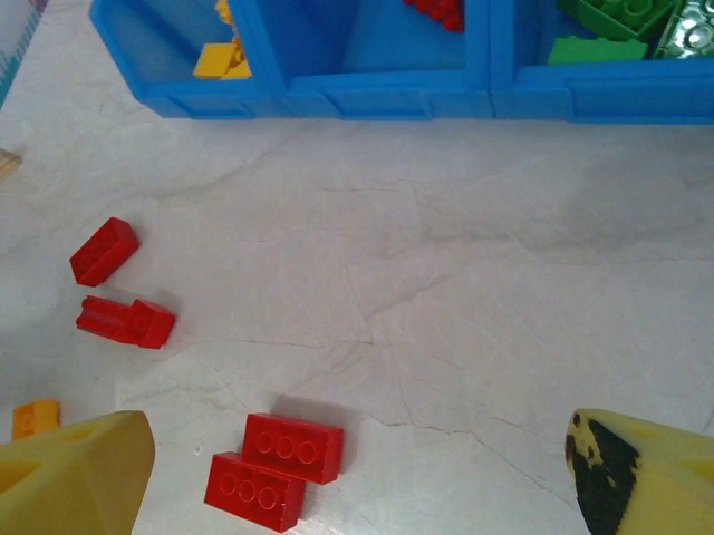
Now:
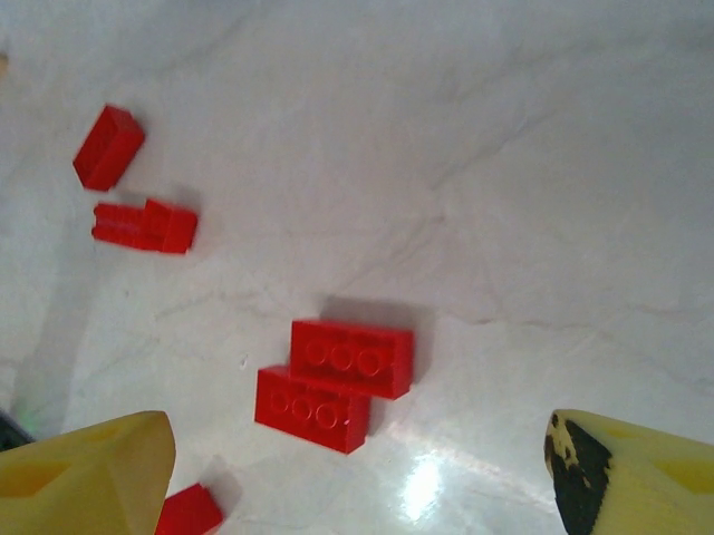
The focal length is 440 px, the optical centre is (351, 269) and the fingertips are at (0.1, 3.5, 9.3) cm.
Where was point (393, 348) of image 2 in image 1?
[326, 442]
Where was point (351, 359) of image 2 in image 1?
[293, 449]
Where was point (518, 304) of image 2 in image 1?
[422, 413]
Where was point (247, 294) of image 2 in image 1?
[210, 388]
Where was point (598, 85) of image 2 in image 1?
[479, 262]
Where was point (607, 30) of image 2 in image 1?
[485, 228]
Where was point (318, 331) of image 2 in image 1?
[268, 424]
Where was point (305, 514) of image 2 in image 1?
out of view
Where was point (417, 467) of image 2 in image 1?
out of view
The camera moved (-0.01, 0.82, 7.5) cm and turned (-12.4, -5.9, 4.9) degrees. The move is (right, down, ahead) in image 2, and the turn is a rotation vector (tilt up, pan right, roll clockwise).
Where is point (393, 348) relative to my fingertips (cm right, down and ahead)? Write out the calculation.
In image 1: (326, 442)
Lens distortion: small
With the camera's turn undone = (326, 442) rotated by (12.4, 5.9, -4.9) degrees = (382, 339)
Disparity in x = 382 - 393 = -11 px
Pixels from centre = 382 - 351 = 31 px
Depth = (focal length * move right - pixels from centre * move ahead) / disparity = (440 * (-0.01) - 31 * 7.5) / (-11) = (-4.4 - 232.5) / (-11) = -236.9 / (-11) = 21.5 cm
Right of the camera = (x - centre x) * depth / focal length = (393 - 351) * 21.5 / 440 = 2.1 cm
Down from the camera = (y - centre y) * depth / focal length = (348 - 269) * 21.5 / 440 = 3.9 cm
Offset = (right, down, depth) - fingertips = (2.1, 3.9, 21.5) - (0.1, 3.5, 9.3) = (2.0, 0.4, 12.2) cm
Between the fingers? no
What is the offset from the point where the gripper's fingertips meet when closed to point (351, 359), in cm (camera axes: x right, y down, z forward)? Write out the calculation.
In image 1: (293, 449)
Lens distortion: small, but the point shifts too little to triangulate reliably
Estimated depth ≈ 22.0 cm
Right of the camera = (x - centre x) * depth / focal length = (351 - 351) * 22.0 / 440 = 0.0 cm
Down from the camera = (y - centre y) * depth / focal length = (359 - 269) * 22.0 / 440 = 4.5 cm
Offset = (right, down, depth) - fingertips = (0.0, 4.5, 22.0) - (0.1, 3.5, 9.3) = (-0.1, 1.0, 12.7) cm
Between the fingers? no
